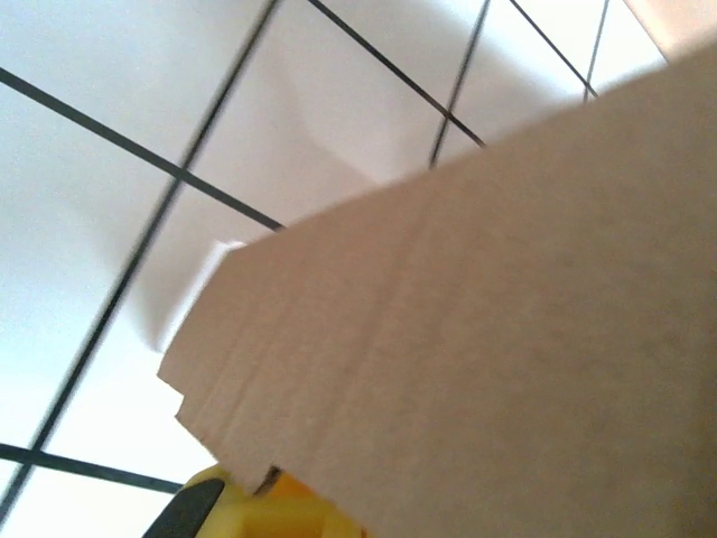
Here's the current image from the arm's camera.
The estimated depth of the spot at pixel x=121, y=74 from the camera is 151 mm.
The camera is separated from the spot at pixel x=150, y=362 by 149 mm.
From the viewpoint of this photo, the spot at pixel x=443, y=56 is 233 mm away.
